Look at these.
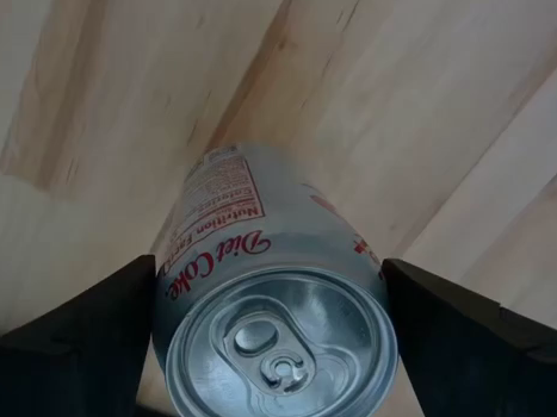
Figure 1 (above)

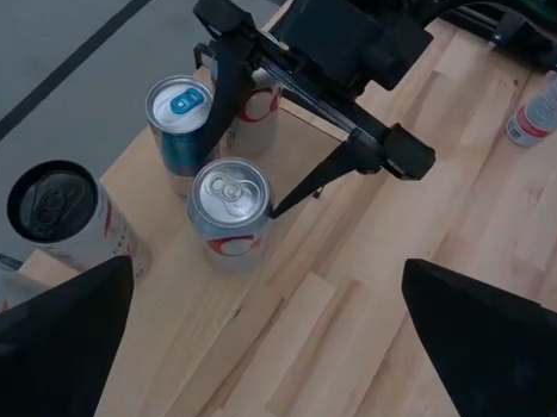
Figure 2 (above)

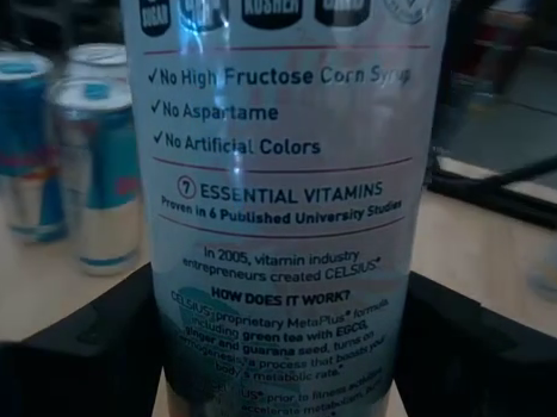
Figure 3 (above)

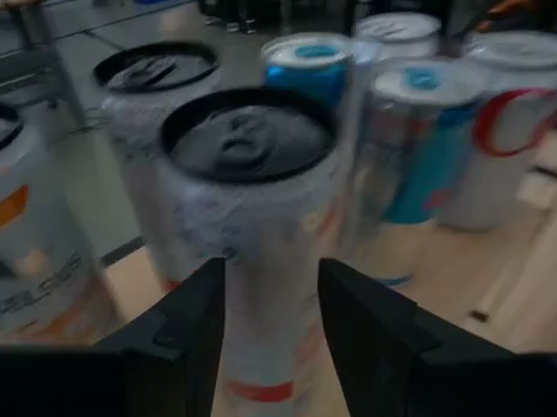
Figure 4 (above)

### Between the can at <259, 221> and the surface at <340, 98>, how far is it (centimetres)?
13.9 centimetres

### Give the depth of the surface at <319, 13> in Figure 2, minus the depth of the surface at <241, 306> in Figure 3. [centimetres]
14.5 centimetres

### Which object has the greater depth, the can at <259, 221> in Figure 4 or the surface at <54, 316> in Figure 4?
The surface at <54, 316> in Figure 4

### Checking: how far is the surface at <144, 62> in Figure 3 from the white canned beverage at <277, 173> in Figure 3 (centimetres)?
2.7 centimetres

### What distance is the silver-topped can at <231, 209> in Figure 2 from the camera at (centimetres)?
26.5 centimetres

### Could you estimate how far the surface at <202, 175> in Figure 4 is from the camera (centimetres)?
9.4 centimetres

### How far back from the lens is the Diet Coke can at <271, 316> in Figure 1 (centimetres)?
8.7 centimetres

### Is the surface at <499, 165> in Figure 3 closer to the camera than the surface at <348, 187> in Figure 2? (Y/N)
N

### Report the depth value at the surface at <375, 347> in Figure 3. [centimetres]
7.4 centimetres

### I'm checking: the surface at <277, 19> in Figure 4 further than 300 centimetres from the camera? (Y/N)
Y

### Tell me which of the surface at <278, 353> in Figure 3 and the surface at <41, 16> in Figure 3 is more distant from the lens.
The surface at <41, 16> in Figure 3

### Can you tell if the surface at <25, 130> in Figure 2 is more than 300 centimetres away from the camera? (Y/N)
N

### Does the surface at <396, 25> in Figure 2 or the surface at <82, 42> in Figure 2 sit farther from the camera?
The surface at <82, 42> in Figure 2

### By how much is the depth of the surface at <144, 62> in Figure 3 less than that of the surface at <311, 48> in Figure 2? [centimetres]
16.2 centimetres

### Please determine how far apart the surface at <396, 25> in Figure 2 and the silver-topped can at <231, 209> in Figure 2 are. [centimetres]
14.7 centimetres

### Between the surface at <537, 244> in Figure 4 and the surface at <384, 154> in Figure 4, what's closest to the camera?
The surface at <384, 154> in Figure 4

